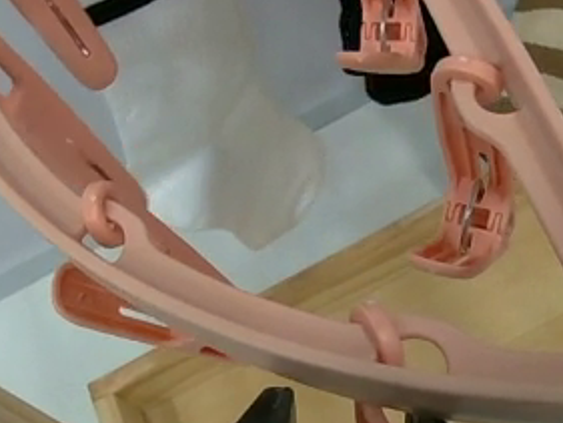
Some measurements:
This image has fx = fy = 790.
For the surface at [35, 259] versus the surface at [407, 337], the deeper object is the surface at [35, 259].
Between the surface at [547, 131] and the surface at [333, 57], the greater distance from the camera belongs to the surface at [333, 57].
The estimated depth of the surface at [331, 355] from the camera is 11.4 centimetres.
The z-distance from the camera to the surface at [437, 173] is 60.9 centimetres.
The surface at [103, 415] lies at roughly 51.4 centimetres from the camera.
A string stretched from the surface at [103, 415] to the surface at [35, 259] would measure 20.2 centimetres.
The estimated distance from the surface at [547, 131] to the surface at [437, 173] is 49.7 centimetres.
